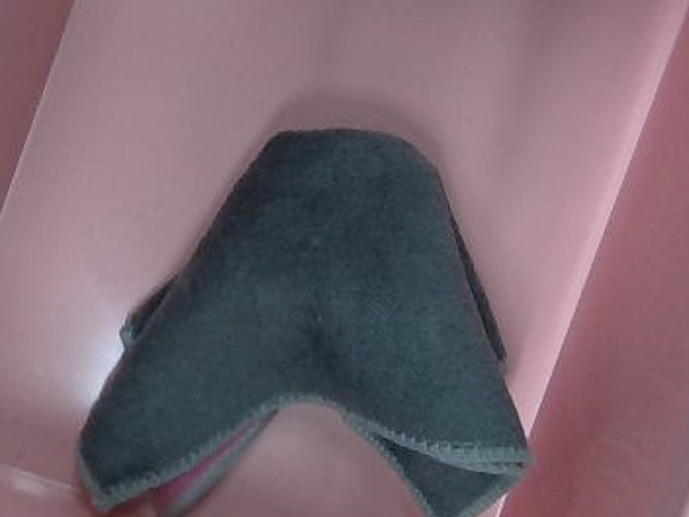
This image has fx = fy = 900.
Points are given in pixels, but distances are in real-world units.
Please compute the straight-line distance between the point at (200, 104) and the point at (445, 470).
161 millimeters
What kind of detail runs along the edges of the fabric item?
Lighter grey overlock stitching
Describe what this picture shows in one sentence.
A dark grey cloth with stitched edges is draped in a peaked shape on a smooth pink surface.
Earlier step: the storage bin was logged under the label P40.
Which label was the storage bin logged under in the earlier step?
P40
Find the depth of the point at (445, 470).
336 millimeters
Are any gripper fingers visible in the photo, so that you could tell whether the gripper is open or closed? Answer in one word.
No
The point at (406, 386): less than 700 millimeters from camera? True or false?
true
